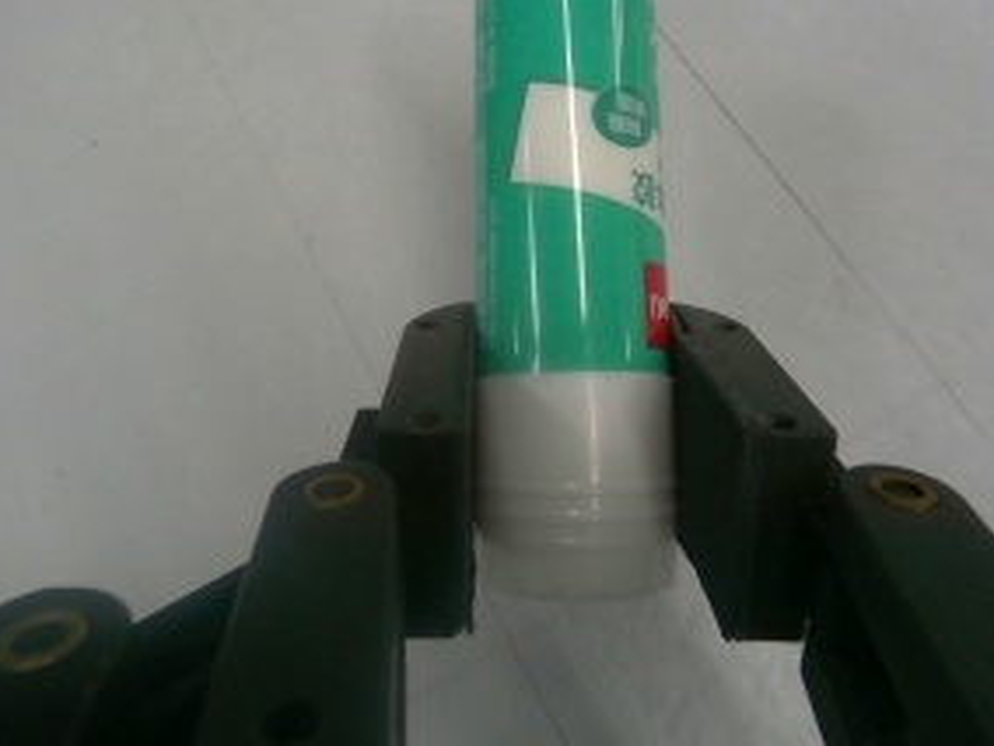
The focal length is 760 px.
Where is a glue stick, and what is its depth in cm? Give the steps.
Pixel: (572, 281)
Endpoints: (480, 253), (662, 250)
Apparent size = sqrt((662 - 480)**2 + (253 - 250)**2) = 182 px
Actual size ~ 2.0 cm
Distance = focal length * actual size / apparent size = 760 * 2.0 / 182 = 8.4 cm
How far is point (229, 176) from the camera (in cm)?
17.4
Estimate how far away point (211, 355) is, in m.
0.163
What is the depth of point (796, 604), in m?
0.072
